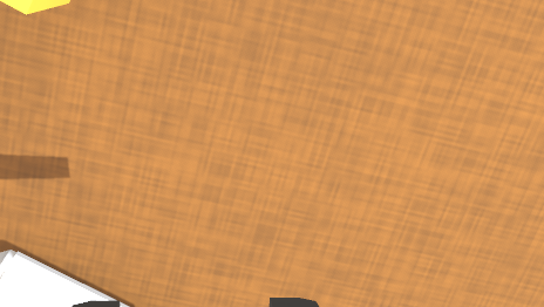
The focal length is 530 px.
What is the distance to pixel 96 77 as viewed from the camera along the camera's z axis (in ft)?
0.442

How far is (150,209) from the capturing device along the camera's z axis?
5.87 inches

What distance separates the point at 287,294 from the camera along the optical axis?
6.47 inches

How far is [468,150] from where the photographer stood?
0.156 metres

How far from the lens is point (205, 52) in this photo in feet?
0.448

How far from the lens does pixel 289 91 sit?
14.3 cm

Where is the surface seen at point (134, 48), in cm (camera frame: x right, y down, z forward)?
(-3.6, -2.7, 13.4)

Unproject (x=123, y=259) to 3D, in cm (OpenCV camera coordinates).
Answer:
(-4.4, 3.2, 15.3)

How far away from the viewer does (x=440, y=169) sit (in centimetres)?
15.7

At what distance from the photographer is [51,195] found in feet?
0.471

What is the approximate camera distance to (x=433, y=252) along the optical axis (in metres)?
0.166

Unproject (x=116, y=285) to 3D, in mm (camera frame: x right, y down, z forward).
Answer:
(-47, 40, 156)
